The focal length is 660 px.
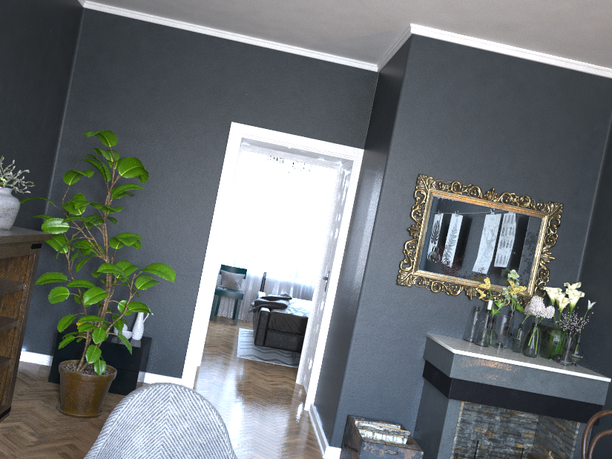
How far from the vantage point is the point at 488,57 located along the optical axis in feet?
14.9

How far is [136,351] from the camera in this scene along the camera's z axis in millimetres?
4950

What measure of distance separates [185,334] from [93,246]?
142 cm

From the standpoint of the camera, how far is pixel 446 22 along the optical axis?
170 inches

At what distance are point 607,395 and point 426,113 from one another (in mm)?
2130

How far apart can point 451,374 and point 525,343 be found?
0.68 metres

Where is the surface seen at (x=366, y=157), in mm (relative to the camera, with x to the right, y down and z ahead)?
(491, -587, 5407)

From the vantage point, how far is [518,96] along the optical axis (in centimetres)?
457

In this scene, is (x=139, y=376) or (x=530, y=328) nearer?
(x=530, y=328)

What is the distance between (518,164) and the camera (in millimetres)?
4577

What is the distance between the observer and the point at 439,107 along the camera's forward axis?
4.52 meters

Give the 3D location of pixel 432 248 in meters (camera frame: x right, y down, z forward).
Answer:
(0.87, 0.13, 4.51)

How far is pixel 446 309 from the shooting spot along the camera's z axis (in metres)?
4.54

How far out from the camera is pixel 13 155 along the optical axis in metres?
4.49

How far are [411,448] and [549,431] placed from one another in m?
1.06

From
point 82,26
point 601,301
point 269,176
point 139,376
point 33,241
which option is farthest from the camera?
point 269,176

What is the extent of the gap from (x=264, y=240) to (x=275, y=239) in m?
0.18

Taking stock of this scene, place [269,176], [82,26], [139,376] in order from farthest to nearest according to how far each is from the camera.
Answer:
[269,176], [82,26], [139,376]

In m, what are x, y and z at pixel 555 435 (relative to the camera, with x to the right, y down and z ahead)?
(1.63, 1.35, 4.29)

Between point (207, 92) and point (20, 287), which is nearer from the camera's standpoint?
point (20, 287)

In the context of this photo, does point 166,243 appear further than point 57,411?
Yes

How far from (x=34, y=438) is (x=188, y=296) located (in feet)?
6.37

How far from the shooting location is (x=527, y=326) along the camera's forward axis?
4.59m
